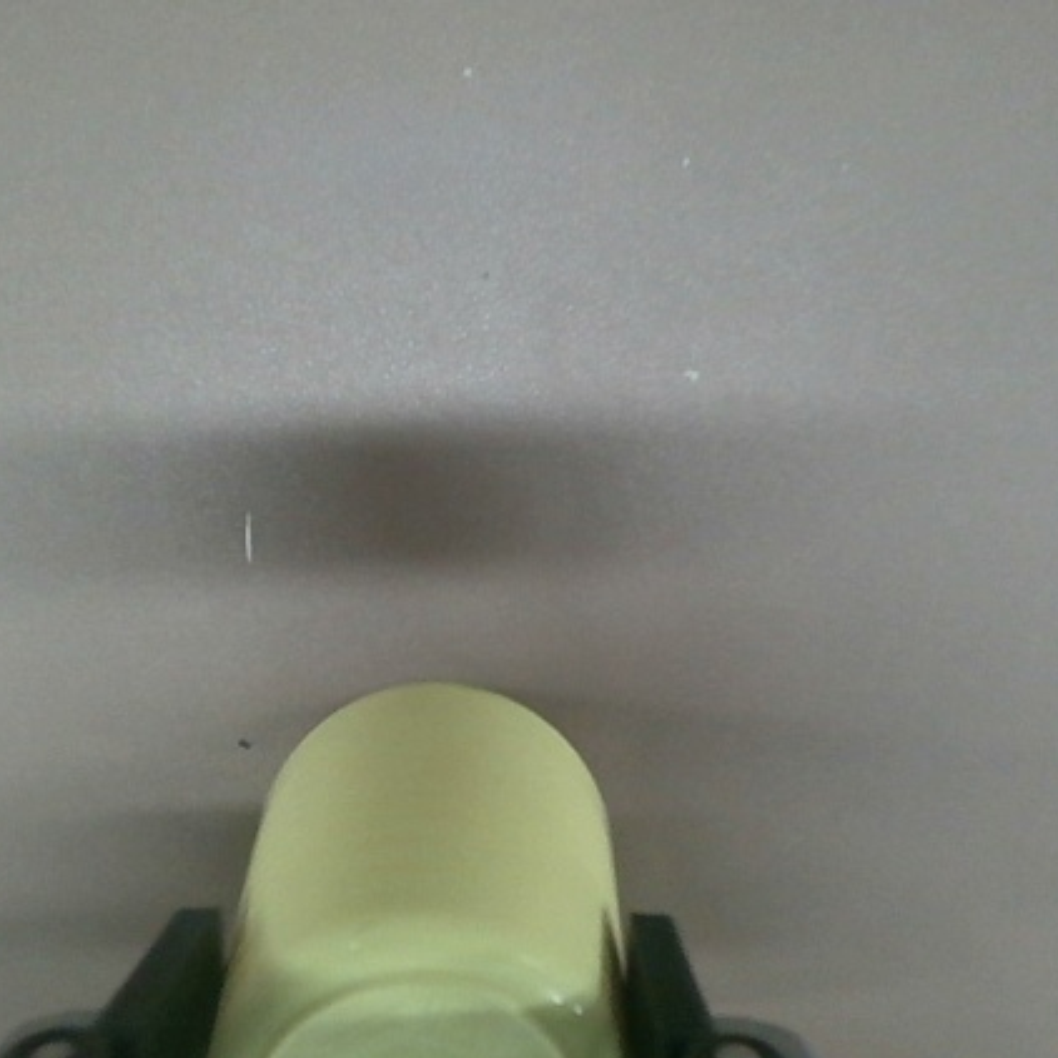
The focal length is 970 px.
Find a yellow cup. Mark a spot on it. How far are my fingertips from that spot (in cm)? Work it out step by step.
Where the fingertips would meet: pixel (431, 958), depth ~ 16.4 cm
Yellow cup: pixel (419, 1046), depth ~ 12.2 cm
Forward = object depth - fingertip depth = 12.2 - 16.4 = -4.2 cm
Right of the fingertips ~ 0.1 cm
Down from the fingertips ~ -0.4 cm
Distance = sqrt(forward**2 + right**2 + down**2) = sqrt((-4.2)**2 + 0.1**2 + (-0.4)**2) = 4.2 cm
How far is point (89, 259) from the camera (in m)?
0.183
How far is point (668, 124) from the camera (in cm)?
18.3
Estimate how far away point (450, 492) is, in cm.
19.3
